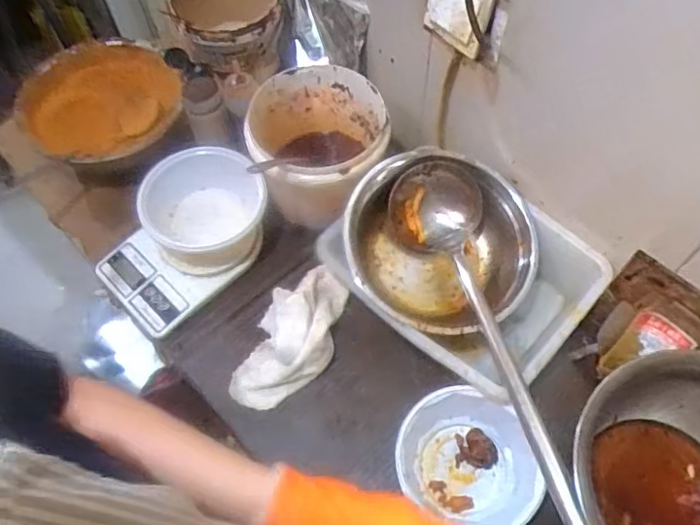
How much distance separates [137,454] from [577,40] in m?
0.61

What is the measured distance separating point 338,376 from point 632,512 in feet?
1.26

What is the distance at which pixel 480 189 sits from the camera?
2.652ft

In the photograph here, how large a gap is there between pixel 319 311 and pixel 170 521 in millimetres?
447

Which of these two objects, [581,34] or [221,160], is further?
[221,160]

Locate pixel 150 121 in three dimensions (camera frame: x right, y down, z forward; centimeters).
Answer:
(-31.7, -22.5, 94.7)

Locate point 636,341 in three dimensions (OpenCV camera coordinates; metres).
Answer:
(0.329, 0.091, 0.685)

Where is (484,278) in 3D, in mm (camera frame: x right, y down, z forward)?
(189, 22, 835)

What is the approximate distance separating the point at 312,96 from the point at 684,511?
2.373 ft

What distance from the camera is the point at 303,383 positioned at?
0.77 metres

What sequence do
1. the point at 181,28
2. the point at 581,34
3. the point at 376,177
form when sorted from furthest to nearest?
the point at 181,28, the point at 376,177, the point at 581,34

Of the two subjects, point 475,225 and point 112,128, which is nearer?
point 475,225

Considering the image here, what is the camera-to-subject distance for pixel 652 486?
0.70 metres

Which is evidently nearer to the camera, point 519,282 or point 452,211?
point 519,282

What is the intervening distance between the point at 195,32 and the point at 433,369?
611mm

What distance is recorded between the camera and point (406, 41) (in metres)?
0.80

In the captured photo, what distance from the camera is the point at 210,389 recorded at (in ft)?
2.58

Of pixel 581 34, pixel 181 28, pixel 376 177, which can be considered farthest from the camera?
pixel 181 28

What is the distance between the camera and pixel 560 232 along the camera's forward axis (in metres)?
0.77

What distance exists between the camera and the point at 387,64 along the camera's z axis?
853 mm

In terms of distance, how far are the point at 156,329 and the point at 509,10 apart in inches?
23.36

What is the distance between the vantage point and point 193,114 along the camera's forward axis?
0.83m

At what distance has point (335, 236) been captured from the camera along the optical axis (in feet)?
2.50
